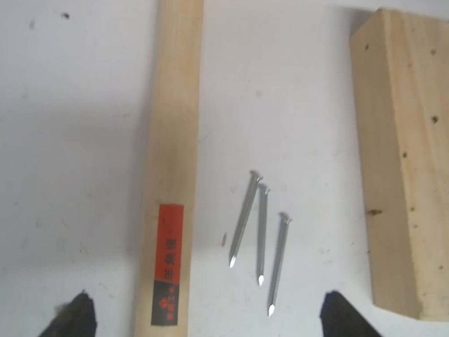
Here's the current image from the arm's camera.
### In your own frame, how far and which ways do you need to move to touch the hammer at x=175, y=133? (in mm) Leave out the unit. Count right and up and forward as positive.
(-20, 0, 114)

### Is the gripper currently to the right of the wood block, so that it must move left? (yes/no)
no

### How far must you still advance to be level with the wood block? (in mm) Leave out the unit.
108

